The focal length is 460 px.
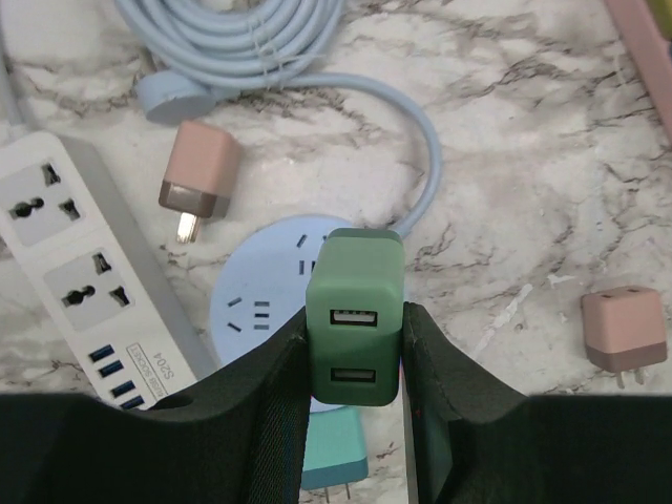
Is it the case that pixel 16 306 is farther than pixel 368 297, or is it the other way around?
pixel 16 306

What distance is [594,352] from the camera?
0.269m

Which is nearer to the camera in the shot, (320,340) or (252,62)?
(320,340)

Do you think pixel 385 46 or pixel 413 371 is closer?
pixel 413 371

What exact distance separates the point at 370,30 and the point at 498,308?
18.4 cm

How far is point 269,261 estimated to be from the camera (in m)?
0.245

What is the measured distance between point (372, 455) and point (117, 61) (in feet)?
0.917

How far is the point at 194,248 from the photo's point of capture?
0.274 metres

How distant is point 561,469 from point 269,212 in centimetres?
25.2

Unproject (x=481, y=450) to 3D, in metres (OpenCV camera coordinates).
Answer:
(0.010, 0.014, 0.030)

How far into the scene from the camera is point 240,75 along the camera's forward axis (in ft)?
0.770

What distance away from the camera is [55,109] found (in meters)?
0.266

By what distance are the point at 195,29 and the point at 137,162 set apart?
83mm

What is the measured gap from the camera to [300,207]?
0.892 ft

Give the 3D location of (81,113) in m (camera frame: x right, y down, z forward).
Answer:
(-0.140, -0.077, 0.267)

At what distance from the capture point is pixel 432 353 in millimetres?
96

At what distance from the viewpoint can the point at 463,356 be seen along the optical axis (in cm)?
9.5

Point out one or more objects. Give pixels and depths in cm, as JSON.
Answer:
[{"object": "round socket", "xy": [258, 299], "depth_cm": 24.7}, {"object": "green plug", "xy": [355, 316], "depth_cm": 12.2}]
